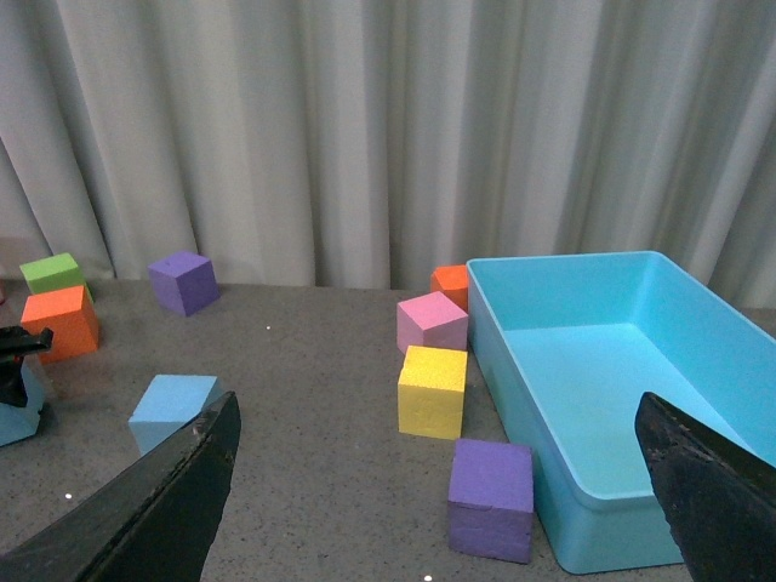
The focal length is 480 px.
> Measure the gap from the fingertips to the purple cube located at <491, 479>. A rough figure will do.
28 centimetres in a straight line.
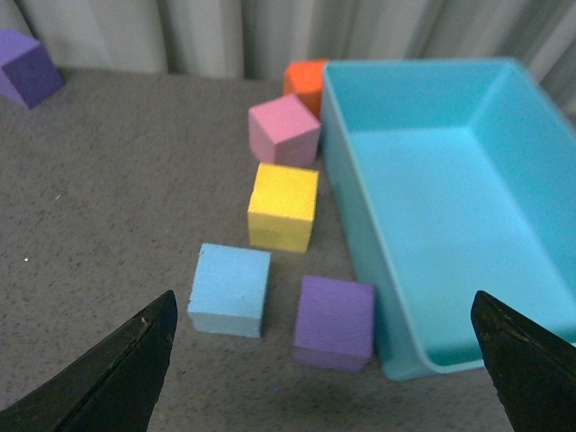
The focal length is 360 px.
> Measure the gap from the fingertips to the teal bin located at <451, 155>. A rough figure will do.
43 centimetres in a straight line.
